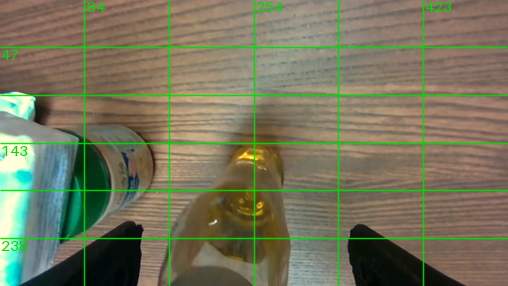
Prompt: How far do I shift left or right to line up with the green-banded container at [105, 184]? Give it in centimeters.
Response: Left: 8.6cm.

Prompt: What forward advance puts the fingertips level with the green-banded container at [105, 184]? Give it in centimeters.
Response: Approximately 5.3cm.

